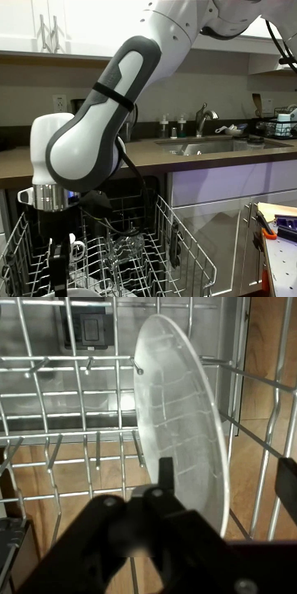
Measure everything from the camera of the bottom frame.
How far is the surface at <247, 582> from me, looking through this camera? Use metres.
0.068 metres.
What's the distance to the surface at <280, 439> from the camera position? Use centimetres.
104.7 centimetres.
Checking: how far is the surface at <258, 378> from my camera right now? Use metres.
0.256 metres.
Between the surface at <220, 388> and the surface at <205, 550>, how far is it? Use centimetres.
69.9 centimetres.
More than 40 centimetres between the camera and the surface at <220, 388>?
Yes.
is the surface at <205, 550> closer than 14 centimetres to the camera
Yes.
